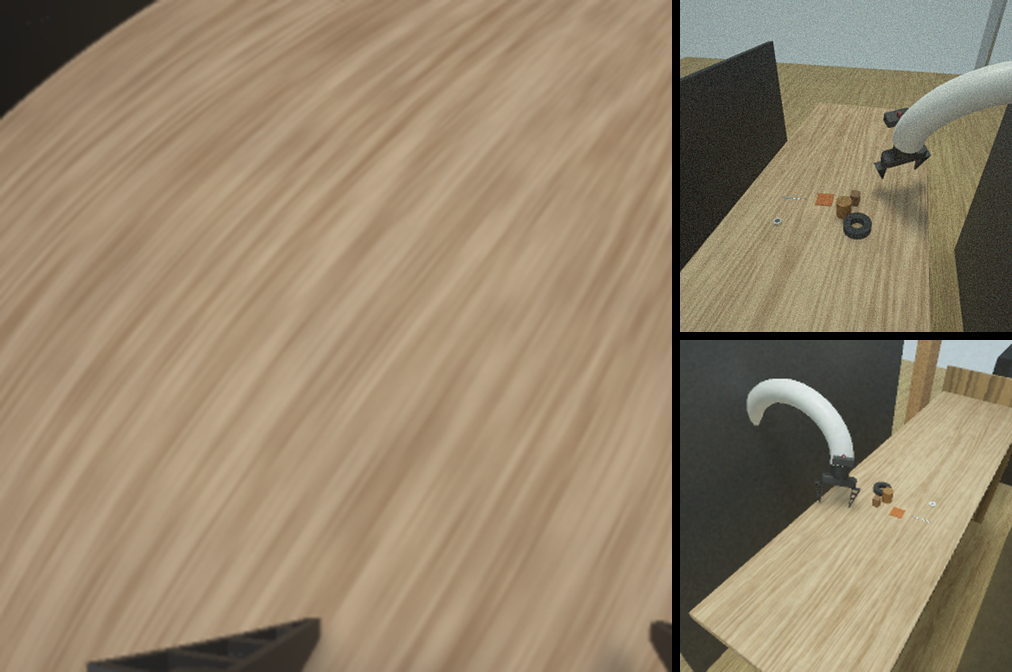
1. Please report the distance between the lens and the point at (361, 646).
The point at (361, 646) sits about 17.0 cm away.
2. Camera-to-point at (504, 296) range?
23.0 cm or so.
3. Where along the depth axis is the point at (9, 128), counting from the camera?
Approximately 33.5 cm.
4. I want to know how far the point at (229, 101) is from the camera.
About 31.2 cm.
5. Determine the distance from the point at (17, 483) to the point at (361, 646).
They're about 15.6 cm apart.
